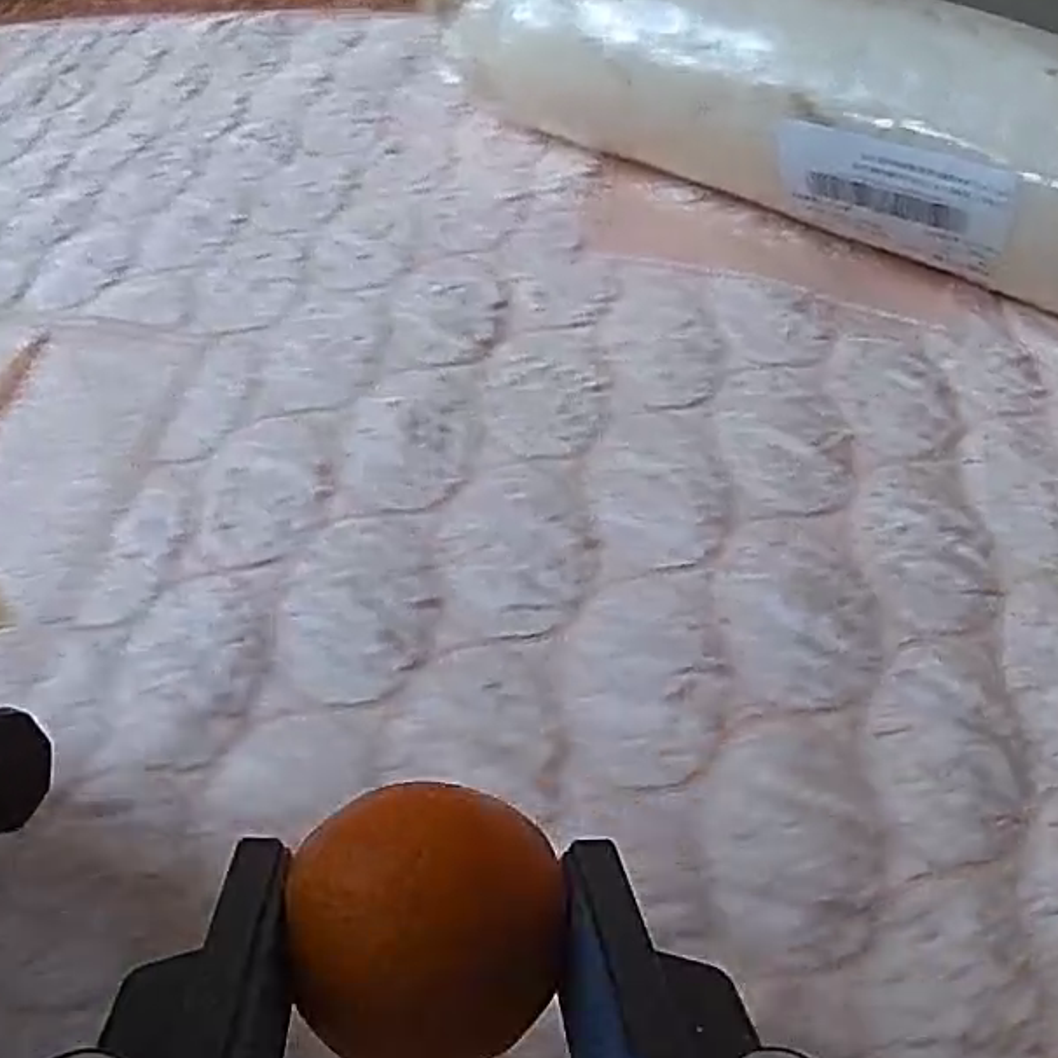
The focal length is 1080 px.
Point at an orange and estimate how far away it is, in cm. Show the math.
Pixel: (430, 903)
Opposite edges: (286, 935), (564, 923)
Size in the image = sqrt((564 - 286)^2 + (935 - 923)^2) = 278 px
Actual size: about 2.8 cm
Distance from the camera = focal length * actual size / size in the image = 1080 * 2.8 / 278 = 10.9 cm
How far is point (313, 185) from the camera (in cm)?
30.8
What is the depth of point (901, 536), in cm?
19.9
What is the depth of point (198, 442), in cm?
23.8
